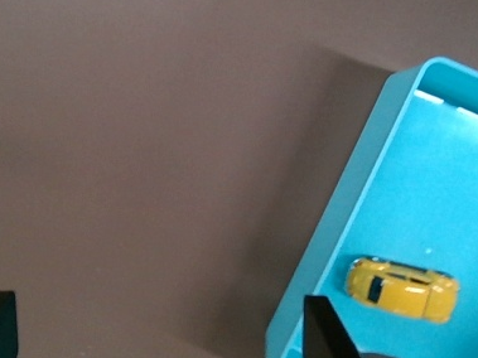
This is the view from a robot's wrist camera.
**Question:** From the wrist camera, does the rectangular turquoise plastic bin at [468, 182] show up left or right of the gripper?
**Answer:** right

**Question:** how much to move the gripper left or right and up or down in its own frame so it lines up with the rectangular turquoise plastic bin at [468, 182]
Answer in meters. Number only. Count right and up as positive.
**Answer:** [0.281, -0.029]

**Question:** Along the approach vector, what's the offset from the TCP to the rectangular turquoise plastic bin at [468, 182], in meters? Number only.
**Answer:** 0.307

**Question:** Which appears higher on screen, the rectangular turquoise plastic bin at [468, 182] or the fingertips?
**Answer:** the rectangular turquoise plastic bin at [468, 182]

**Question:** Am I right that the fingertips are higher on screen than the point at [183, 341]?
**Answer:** yes

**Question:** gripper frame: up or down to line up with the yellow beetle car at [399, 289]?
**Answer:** down

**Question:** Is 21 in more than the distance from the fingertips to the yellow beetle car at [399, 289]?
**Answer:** yes

